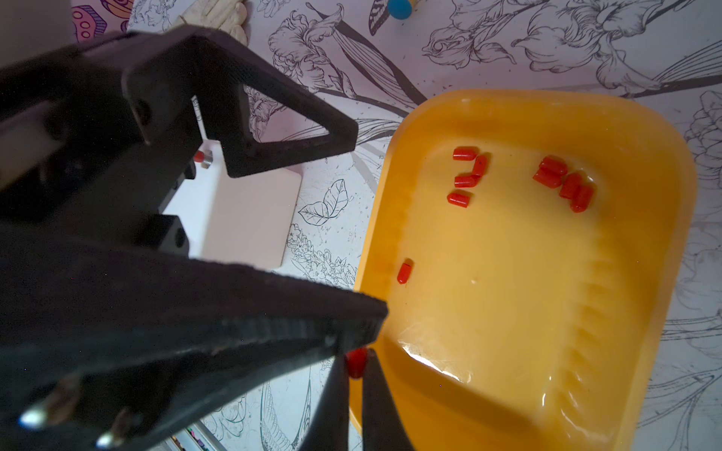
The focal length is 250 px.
**Question:** What distance is the spot at pixel x=343, y=385 from the camera at? Report lengths in mm. Answer in JSON.
**Answer:** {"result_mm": 75}

**Question:** What's the depth to the spot at pixel x=218, y=217? Report lengths in mm. Answer in JSON.
**Answer:** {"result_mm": 212}

**Question:** How far into the scene is the spot at pixel x=252, y=421, counting from the camera? Report lengths in mm. Answer in JSON.
**Answer:** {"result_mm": 307}

**Question:** Compute the depth of the spot at pixel x=412, y=331 in camera coordinates. Report lengths in mm. Answer in JSON.
**Answer:** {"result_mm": 237}

